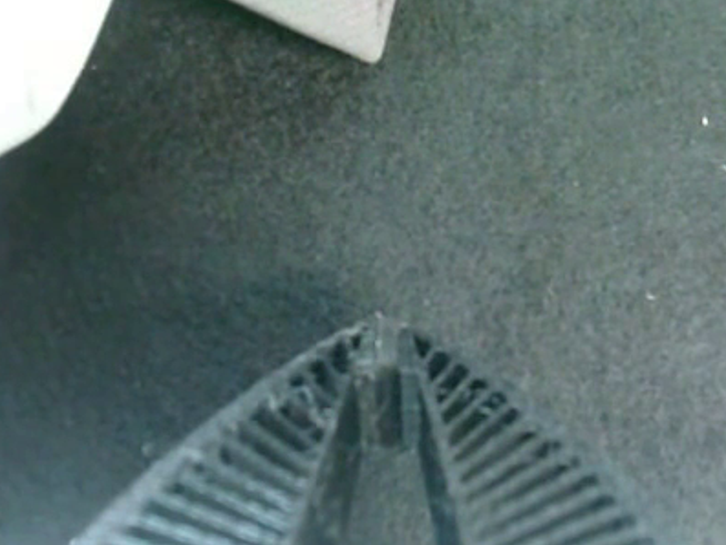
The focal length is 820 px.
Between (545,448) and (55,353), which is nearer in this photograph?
(545,448)

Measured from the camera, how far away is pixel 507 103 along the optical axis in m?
0.138

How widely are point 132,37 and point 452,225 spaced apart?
64 millimetres

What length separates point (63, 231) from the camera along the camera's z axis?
0.143m

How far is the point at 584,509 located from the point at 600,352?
0.158 ft

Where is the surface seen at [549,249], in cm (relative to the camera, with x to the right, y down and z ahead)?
(3.1, -0.4, 13.6)

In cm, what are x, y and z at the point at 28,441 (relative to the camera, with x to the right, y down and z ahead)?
(-5.3, 2.7, 14.1)

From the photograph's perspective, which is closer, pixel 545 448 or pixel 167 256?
pixel 545 448

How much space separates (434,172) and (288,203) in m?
0.025

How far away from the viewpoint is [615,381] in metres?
0.134

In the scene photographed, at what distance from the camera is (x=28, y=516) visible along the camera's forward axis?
14.1cm

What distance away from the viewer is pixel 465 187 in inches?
5.44

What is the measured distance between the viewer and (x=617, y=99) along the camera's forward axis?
0.137 m

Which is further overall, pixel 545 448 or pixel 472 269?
pixel 472 269

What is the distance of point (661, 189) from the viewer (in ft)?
0.444

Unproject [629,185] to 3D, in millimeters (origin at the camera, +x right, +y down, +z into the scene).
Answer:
(45, -15, 136)

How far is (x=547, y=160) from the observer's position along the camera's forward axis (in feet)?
0.450

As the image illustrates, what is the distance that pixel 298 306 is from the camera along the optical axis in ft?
0.456

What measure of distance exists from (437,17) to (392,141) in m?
0.023

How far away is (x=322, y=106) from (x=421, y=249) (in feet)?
0.098

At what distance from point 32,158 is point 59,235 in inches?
0.55
